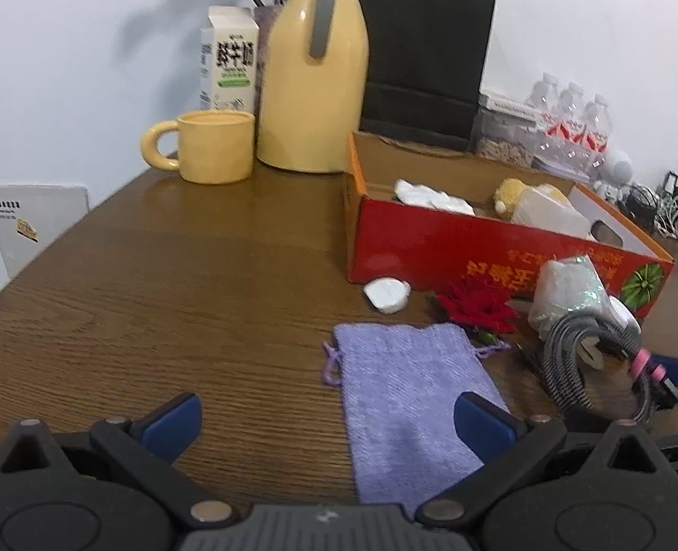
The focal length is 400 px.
**Question:** Compute the depth of the black paper bag at (423, 50) in camera coordinates.
**Answer:** 54.5 centimeters

**Question:** Compute the depth of the shiny iridescent bag at (569, 289) in camera coordinates.
**Answer:** 24.2 centimeters

**Question:** Compute the depth of the yellow mug at (217, 153) in camera coordinates.
**Answer:** 42.9 centimeters

**Question:** Compute the depth of the red cardboard box at (437, 251) in camera coordinates.
**Answer:** 28.2 centimeters

**Question:** Compute the depth of the small white lid at (386, 293) in camera coordinates.
**Answer:** 27.6 centimeters

**Question:** Compute the depth of the yellow thermos at (311, 76) in camera coordinates.
**Answer:** 44.5 centimeters

**Question:** which is deeper the milk carton at (230, 57) or the surface at (143, 23)
**Answer:** the surface at (143, 23)

